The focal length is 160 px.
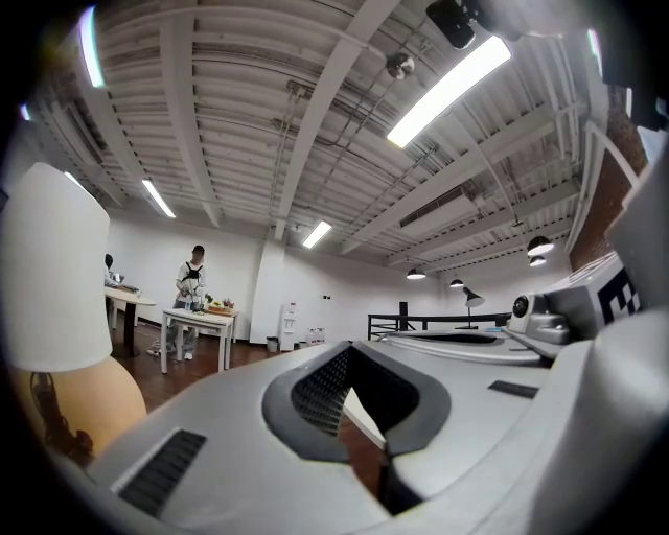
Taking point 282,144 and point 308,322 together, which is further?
point 308,322

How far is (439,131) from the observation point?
51.63 inches

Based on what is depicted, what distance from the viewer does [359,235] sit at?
12.091ft

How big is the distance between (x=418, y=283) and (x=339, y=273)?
3.403 metres

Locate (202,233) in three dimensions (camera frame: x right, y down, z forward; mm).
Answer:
(-3288, -685, 2859)

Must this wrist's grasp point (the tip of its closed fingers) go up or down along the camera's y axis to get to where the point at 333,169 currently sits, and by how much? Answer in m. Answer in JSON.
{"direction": "up", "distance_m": 1.393}

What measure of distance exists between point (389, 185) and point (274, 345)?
3611 millimetres

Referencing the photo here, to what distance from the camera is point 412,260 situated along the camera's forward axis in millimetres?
4984

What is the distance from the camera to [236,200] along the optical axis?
265.9 centimetres

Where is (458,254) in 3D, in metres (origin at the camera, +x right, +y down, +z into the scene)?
(3.750, -0.291, 4.575)

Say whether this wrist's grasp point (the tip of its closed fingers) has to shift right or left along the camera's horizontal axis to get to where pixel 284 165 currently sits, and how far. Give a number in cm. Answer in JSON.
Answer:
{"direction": "left", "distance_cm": 87.8}

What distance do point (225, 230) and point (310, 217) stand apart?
2111 millimetres

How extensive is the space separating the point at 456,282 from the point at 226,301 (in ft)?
20.536

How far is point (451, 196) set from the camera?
80.80 inches

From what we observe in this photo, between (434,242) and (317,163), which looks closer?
(317,163)

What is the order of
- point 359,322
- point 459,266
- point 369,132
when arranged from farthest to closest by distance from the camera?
point 459,266 → point 359,322 → point 369,132

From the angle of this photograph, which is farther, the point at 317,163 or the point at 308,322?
the point at 308,322

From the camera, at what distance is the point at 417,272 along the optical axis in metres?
3.872

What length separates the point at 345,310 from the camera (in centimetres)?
423.3

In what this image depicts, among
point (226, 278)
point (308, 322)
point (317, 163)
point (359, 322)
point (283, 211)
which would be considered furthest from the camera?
point (359, 322)

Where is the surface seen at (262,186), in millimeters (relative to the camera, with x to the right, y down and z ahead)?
(-1404, -1312, 2352)

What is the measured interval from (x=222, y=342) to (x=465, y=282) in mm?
6623

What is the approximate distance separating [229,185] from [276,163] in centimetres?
112.3

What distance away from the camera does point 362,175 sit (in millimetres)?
2129

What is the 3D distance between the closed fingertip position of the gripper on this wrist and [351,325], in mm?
4454

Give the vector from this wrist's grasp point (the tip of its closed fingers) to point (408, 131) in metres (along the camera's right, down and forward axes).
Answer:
(0.483, -1.088, 0.856)

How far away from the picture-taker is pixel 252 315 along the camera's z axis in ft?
9.866
